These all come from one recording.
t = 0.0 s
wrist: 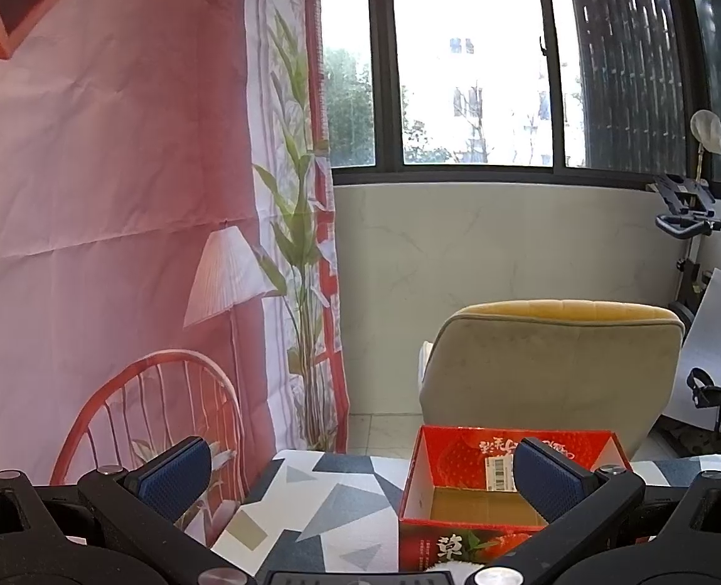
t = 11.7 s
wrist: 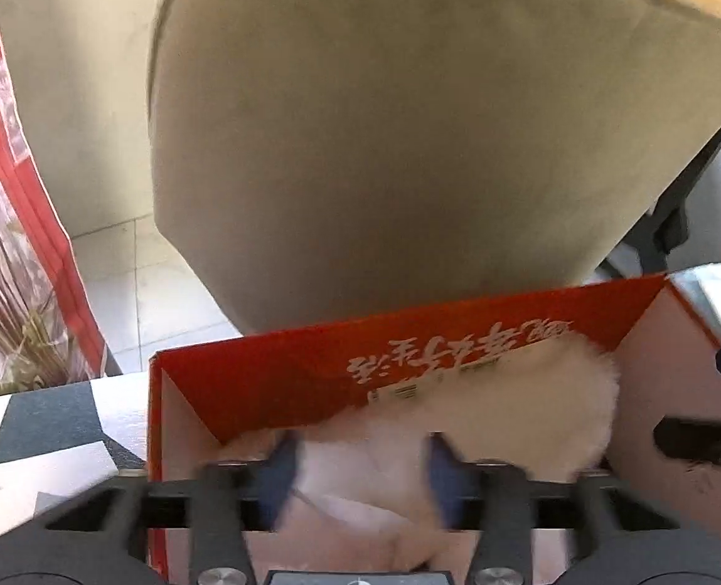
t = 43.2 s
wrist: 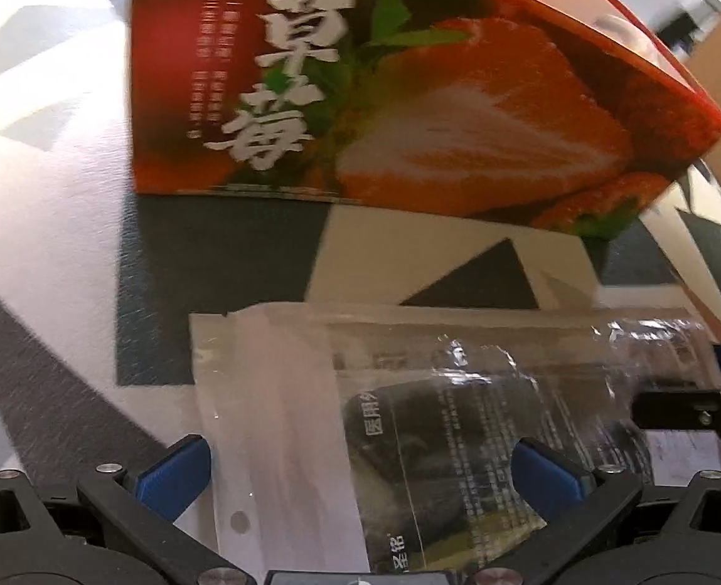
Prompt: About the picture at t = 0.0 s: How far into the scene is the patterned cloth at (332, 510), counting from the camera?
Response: about 68.6 centimetres

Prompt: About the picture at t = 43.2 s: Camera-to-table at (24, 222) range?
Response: about 17.2 centimetres

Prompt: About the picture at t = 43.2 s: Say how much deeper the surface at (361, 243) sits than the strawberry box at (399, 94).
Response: about 5.0 centimetres

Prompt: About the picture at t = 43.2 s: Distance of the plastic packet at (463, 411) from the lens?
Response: about 18.9 centimetres

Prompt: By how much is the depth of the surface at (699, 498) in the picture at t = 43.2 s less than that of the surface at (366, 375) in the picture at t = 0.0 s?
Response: 197.2 centimetres

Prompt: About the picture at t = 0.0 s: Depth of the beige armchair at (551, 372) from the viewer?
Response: about 67.8 centimetres

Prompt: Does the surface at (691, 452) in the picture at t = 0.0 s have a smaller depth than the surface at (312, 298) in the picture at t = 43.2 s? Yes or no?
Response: no

